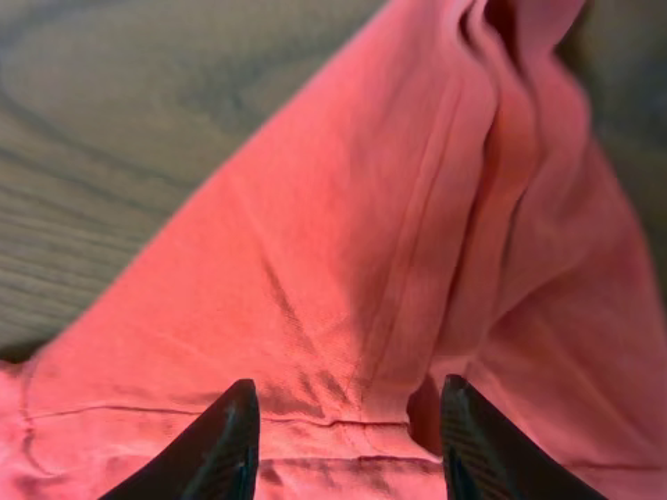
Give me the depth of the point at <210, 320>. Answer: ~14.3 centimeters.
Is the point at <78, 471> farther from the camera than the point at <298, 314>? Answer: Yes.
Would you say the point at <77, 245> lies more than 26 centimeters from where the camera is? Answer: No.
How far away from the viewer does the point at <384, 320> sit? Answer: ~12.6 centimeters.
How far away from the viewer does the point at <375, 32> sit? Answer: ~13.6 centimeters.
